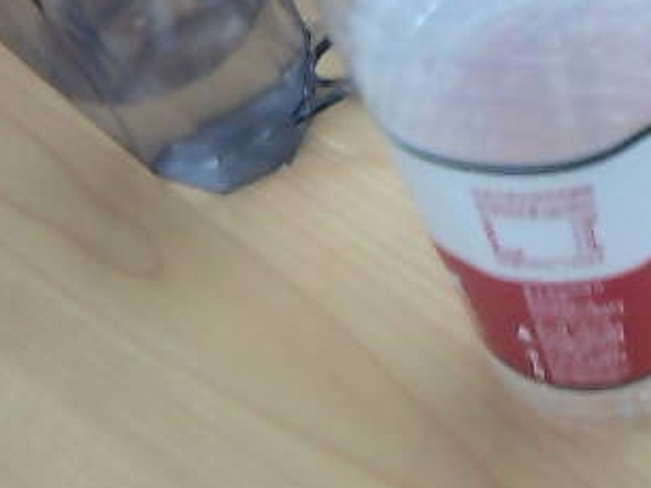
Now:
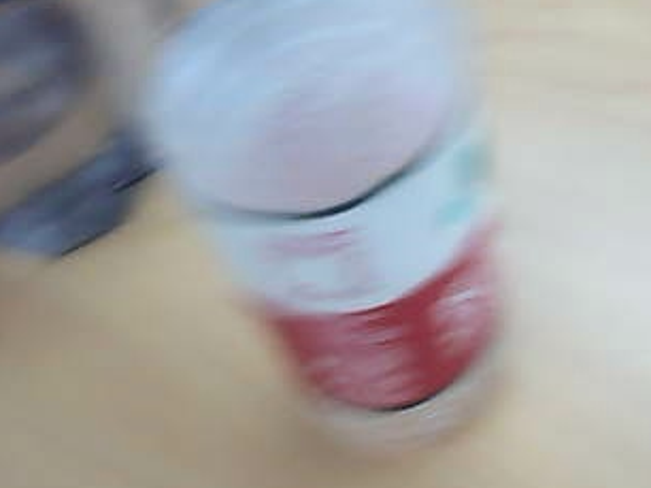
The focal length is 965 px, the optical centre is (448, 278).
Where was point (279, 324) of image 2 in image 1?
[471, 288]
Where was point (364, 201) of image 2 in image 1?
[602, 159]
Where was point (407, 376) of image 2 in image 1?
[621, 355]
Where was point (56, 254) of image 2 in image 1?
[224, 191]
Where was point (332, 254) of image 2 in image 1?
[555, 222]
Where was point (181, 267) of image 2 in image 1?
[354, 207]
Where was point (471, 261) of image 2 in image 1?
out of view
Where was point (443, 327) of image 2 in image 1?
out of view
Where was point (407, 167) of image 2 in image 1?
out of view
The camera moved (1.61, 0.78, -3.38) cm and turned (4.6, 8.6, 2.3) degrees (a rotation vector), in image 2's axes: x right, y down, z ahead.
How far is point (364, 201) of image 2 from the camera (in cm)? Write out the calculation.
Match in image 1: (602, 159)
Lens distortion: small
Corrected for the turn = (602, 159) rotated by (-4.6, -8.6, -2.3) degrees = (452, 235)
Shift in x = 452 − 364 = 88 px
Pixels from centre = 452 − 448 = 4 px
Depth = (focal length × move right − pixels from centre × move ahead) / shift = (965 × 1.61 − 4 × (-3.38)) / 88 = (1553.65 − (-13.52)) / 88 = 1567.17 / 88 = 17.8 cm
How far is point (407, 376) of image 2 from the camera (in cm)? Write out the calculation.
Match in image 1: (621, 355)
Lens distortion: small
Corrected for the turn = (621, 355) rotated by (-4.6, -8.6, -2.3) degrees = (480, 428)
Shift in x = 480 − 407 = 73 px
Pixels from centre = 480 − 448 = 32 px
Depth = (focal length × move right − pixels from centre × move ahead) / shift = (965 × 1.61 − 32 × (-3.38)) / 73 = (1553.65 − (-108.16)) / 73 = 1661.81 / 73 = 22.8 cm
